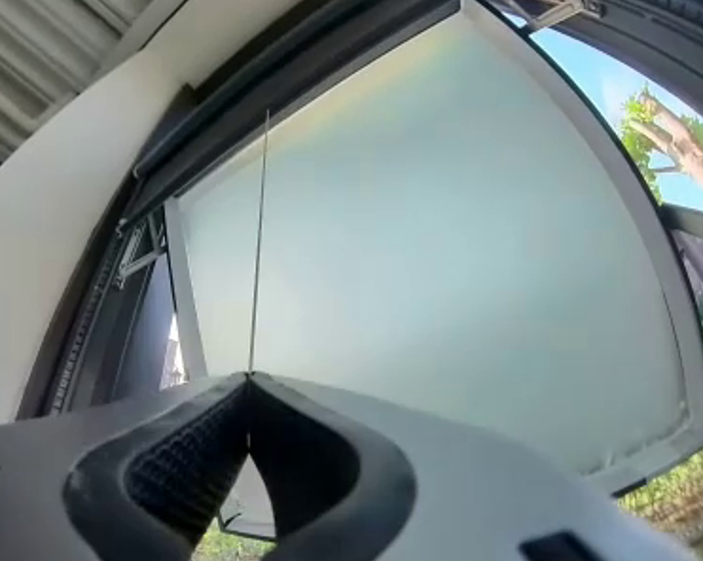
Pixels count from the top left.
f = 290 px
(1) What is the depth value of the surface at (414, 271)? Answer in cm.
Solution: 44.0 cm
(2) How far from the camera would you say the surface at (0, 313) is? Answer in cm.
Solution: 24.2 cm
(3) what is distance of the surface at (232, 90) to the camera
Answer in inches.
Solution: 17.9 in
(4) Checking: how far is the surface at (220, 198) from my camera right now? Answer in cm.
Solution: 57.5 cm
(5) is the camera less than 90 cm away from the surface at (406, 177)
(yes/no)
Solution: Yes
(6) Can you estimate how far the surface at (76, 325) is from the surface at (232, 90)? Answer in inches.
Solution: 21.1 in
